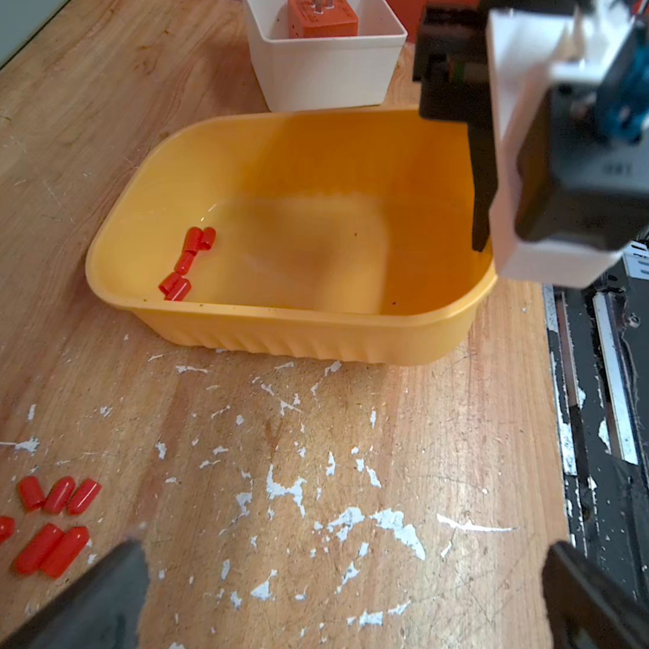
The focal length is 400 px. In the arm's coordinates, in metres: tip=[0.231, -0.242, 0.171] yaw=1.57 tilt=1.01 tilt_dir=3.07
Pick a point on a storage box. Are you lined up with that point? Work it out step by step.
Storage box: pixel (292, 342)
Spot straight below the gripper: (305, 577)
Offset right in the picture ~ -0.015 m
Offset up in the picture ~ 0.117 m
Picture right, in the arm's axes = (cos(yaw), sin(yaw)) = (cos(1.57), sin(1.57)) = (0.001, 1.000)
Picture up, in the arm's axes = (-sin(yaw), cos(yaw)) = (-1.000, 0.001)
Move = offset right * picture right + offset up * picture up = -0.015 * (0.001, 1.000) + 0.117 * (-1.000, 0.001) = (-0.117, -0.015) m
Goal = tip + move = (0.231, -0.242) + (-0.117, -0.015) = (0.114, -0.257) m
Distance to move = sqrt((-0.117)**2 + (-0.015)**2) = 0.118 m
Lined up (within 0.02 m)? 0.118 >= 0.02, so no
